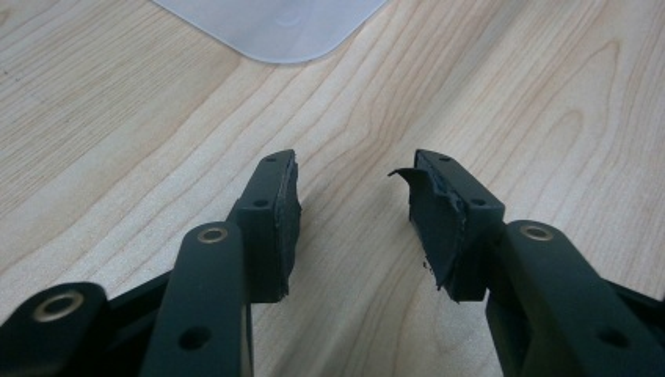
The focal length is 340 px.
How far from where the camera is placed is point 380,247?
0.108 metres

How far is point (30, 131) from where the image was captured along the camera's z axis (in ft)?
0.414

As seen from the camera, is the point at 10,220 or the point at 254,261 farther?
the point at 10,220

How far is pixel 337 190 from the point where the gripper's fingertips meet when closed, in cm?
0.9

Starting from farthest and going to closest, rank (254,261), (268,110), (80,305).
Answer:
(268,110), (254,261), (80,305)

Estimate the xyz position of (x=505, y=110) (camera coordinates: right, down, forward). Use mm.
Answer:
(67, -30, 132)

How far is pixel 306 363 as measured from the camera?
0.093 metres

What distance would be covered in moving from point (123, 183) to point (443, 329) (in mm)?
114

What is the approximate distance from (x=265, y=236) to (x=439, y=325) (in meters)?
0.058

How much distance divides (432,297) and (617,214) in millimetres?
71

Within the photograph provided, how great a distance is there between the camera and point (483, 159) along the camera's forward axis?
0.122 m

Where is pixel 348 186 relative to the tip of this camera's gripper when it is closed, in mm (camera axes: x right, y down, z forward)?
(-4, -3, 6)

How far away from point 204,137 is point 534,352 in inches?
4.57

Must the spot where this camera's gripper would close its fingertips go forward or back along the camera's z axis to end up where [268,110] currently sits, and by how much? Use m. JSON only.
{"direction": "forward", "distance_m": 0.019}

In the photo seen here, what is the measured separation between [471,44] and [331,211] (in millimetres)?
99

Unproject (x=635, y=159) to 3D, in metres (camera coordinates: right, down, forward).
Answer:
(0.110, -0.011, 0.123)

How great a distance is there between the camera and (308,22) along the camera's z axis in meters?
0.152

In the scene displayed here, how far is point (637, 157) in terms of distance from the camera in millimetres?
123

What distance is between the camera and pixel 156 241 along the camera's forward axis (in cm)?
10.8

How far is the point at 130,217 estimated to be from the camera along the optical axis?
0.366ft

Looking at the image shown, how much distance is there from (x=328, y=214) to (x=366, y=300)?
3.0 cm

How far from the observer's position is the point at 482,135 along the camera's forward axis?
0.415ft

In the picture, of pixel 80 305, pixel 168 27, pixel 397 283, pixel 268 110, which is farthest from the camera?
pixel 168 27

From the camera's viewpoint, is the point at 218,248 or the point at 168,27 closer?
the point at 218,248

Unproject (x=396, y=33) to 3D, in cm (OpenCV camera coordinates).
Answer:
(2.8, -6.9, 15.0)

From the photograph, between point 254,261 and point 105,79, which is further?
point 105,79

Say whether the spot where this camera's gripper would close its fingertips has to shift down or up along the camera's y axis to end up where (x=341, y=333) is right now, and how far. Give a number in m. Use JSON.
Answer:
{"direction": "down", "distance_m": 0.039}
